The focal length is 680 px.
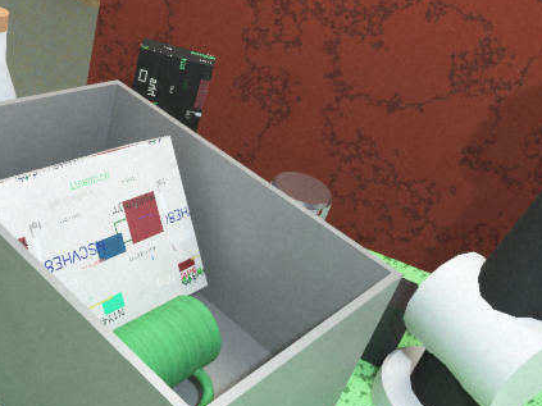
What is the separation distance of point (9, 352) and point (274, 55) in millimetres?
744

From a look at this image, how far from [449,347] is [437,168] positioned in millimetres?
588

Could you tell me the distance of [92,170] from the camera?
60.4 cm

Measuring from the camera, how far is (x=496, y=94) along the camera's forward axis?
1.088m

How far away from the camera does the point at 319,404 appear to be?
620 millimetres

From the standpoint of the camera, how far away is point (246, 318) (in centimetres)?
71.4

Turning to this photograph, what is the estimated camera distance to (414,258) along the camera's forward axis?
125.9cm

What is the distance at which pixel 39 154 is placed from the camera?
70.3cm

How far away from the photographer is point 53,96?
674 mm

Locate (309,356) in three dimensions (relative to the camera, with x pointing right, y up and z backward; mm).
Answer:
(27, -112, -504)

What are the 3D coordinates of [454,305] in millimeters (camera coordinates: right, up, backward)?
(162, -91, -623)

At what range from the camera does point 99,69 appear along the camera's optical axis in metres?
1.216

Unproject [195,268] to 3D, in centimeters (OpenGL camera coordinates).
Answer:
(-7.8, -6.7, -69.4)

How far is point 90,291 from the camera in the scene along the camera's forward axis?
59.3 cm
